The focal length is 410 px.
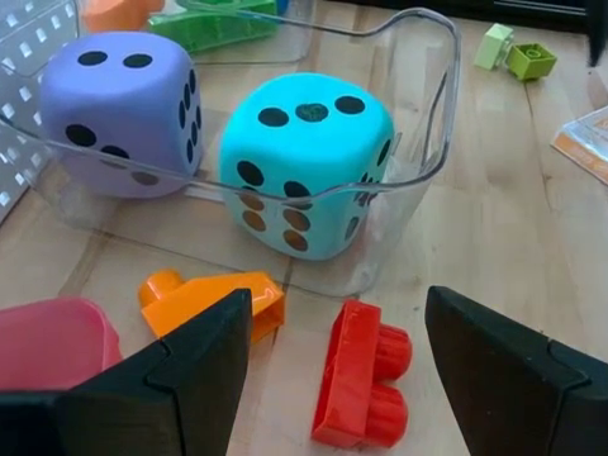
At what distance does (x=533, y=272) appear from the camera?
10.35 inches

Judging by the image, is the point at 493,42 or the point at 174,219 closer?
the point at 174,219

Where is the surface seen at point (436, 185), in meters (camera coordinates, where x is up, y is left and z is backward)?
(0.032, -0.100, -0.310)

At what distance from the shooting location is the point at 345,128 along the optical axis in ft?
0.70

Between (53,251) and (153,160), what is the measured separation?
8.6cm

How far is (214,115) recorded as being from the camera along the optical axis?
1.153ft

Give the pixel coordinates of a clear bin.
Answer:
(435, 152)

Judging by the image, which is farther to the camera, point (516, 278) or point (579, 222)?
point (579, 222)

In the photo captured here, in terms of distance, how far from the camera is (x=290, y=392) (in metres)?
0.21

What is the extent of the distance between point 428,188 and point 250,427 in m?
0.21

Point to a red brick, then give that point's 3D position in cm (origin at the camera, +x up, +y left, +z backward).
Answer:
(359,373), at (-6.6, -2.5, -18.6)

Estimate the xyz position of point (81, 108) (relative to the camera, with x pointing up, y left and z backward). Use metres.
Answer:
(0.066, 0.122, -0.225)

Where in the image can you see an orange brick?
[207, 300]

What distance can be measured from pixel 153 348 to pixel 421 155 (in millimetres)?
299

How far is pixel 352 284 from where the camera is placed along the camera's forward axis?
25.2 cm

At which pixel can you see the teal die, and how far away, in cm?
(302,162), 20.0 cm

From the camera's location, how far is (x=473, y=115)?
1.212 feet

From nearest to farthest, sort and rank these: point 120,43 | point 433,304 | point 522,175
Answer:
point 433,304
point 120,43
point 522,175

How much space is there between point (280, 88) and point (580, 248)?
0.747 ft

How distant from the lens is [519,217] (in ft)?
0.96

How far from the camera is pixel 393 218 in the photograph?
11.39 inches
